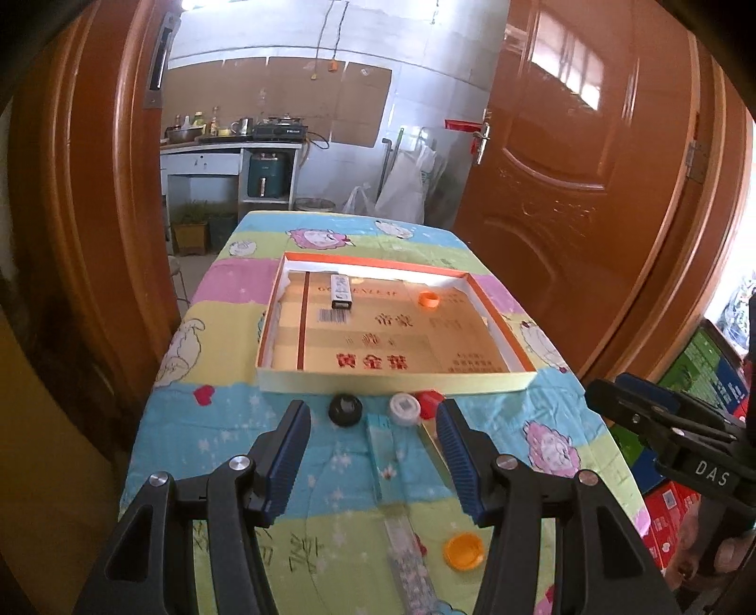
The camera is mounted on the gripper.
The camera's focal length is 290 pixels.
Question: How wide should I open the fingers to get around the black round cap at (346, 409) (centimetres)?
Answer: Roughly 3.0 centimetres

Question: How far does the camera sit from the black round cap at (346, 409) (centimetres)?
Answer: Roughly 24.6 centimetres

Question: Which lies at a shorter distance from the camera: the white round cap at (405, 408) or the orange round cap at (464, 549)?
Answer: The orange round cap

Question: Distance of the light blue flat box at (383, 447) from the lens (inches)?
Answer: Roughly 8.9 inches

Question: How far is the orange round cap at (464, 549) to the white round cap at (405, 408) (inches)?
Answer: Roughly 5.4 inches

